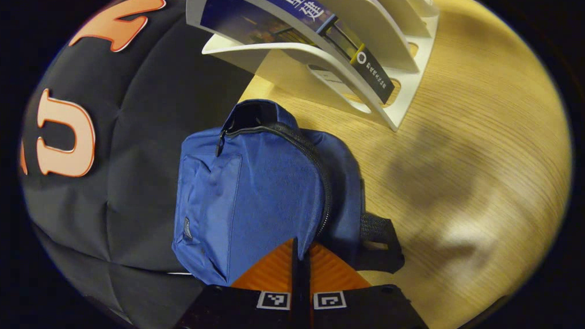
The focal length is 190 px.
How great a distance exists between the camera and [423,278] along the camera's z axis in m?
0.115

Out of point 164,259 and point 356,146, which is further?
point 164,259

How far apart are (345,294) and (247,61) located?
244 mm

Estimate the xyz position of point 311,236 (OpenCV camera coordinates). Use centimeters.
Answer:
(1.5, 6.3, 13.3)

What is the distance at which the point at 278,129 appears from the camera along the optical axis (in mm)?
179

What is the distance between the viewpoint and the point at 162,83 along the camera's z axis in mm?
338

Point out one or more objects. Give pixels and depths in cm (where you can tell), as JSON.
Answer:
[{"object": "wooden table", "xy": [474, 100]}, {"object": "blue schoolbag", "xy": [261, 186], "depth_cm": 21.5}, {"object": "white bookshelf", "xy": [399, 53], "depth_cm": 14.1}]

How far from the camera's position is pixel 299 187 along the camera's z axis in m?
0.180

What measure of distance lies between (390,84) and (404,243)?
7.87 inches

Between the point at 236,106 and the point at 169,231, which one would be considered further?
the point at 169,231

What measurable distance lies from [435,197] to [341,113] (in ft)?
0.561

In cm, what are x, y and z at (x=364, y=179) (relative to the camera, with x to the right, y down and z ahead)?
(8.0, 1.9, 19.3)

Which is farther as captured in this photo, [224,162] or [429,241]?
[224,162]

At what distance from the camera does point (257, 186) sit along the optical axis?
218 mm

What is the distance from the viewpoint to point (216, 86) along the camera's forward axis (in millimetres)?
445

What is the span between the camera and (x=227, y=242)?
232mm

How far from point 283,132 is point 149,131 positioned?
1.454ft

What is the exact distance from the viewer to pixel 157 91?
0.342 m
